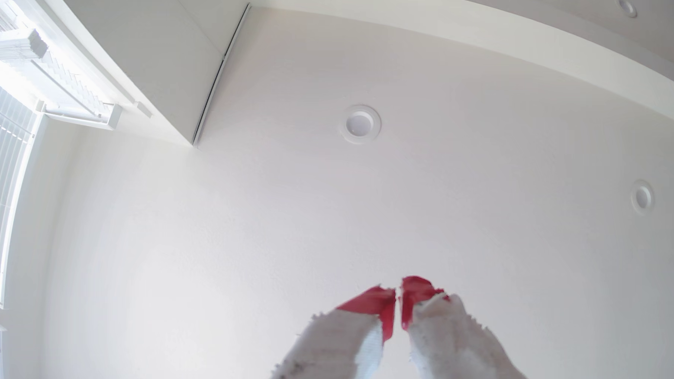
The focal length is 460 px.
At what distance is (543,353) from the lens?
0.516 metres

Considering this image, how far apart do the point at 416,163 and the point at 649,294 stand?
41.4 cm

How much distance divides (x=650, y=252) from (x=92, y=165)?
87.9cm

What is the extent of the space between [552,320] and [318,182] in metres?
0.362

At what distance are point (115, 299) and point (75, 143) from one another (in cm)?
28.1

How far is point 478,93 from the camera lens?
0.608 m

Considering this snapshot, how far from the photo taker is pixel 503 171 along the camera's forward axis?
57.8cm

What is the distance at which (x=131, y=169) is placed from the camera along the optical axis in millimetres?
627

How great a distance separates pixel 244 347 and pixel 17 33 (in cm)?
48.2

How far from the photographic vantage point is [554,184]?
569mm

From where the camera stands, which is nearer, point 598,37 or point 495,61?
point 598,37

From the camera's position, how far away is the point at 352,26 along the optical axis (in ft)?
2.135

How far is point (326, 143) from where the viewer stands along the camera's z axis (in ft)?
1.988

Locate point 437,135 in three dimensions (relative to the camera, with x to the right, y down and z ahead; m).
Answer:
(0.132, -0.073, 0.597)

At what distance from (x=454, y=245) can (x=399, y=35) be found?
315 millimetres

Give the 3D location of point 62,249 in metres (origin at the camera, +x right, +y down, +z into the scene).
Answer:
(-0.455, 0.096, 0.614)

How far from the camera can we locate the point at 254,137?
61.7cm

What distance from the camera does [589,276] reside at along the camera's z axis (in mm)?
534

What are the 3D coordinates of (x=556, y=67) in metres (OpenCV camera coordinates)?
(0.329, -0.189, 0.603)
